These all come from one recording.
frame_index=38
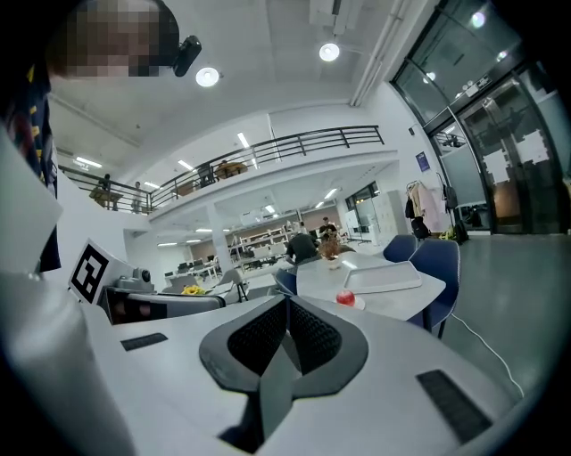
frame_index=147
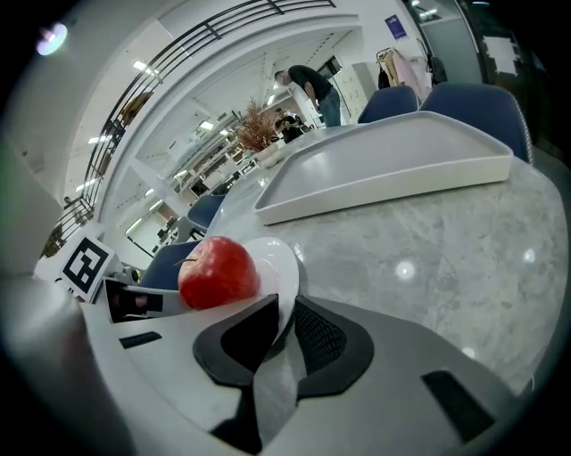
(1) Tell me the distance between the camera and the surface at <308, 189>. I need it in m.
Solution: 0.21 m
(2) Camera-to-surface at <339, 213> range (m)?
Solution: 0.16 m
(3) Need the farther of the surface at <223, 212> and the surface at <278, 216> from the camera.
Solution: the surface at <223, 212>
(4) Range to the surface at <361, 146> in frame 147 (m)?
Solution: 0.22 m
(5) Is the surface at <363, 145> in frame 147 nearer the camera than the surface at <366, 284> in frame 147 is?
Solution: no
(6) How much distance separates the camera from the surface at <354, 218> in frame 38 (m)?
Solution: 5.81 m
